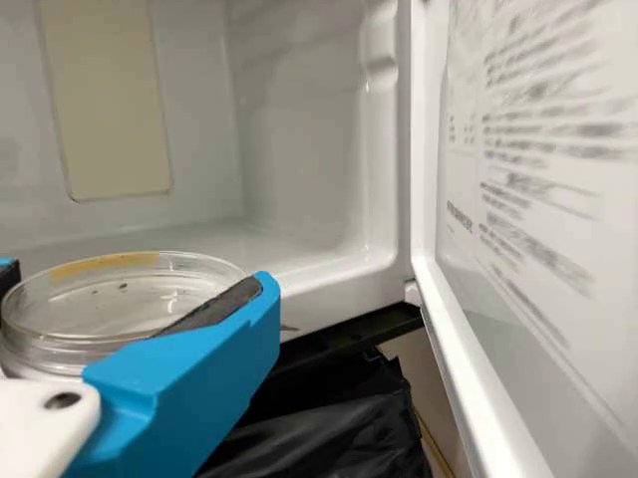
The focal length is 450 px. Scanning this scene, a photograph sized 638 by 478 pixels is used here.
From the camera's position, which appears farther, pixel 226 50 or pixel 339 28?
pixel 226 50

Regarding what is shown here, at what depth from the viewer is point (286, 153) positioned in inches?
19.11

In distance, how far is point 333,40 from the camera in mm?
380

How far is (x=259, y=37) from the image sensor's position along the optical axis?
48.9 centimetres

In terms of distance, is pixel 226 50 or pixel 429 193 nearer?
pixel 429 193

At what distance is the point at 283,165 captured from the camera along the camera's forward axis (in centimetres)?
49.6

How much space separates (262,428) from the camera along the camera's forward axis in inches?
10.94

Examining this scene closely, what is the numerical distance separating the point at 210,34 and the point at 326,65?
21.8 centimetres

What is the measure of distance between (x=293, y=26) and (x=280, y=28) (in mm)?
26

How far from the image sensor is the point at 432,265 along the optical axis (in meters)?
0.31

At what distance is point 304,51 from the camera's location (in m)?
0.42

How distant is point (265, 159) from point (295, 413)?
32.0 cm

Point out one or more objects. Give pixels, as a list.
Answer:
- petri dish [111, 298]

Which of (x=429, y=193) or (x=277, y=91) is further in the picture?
(x=277, y=91)

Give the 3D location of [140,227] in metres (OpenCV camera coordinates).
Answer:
(-0.219, -0.013, 0.553)

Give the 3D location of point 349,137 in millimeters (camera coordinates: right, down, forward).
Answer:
(26, -85, 381)

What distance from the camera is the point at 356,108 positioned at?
0.36 metres

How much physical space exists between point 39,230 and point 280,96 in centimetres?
30.1
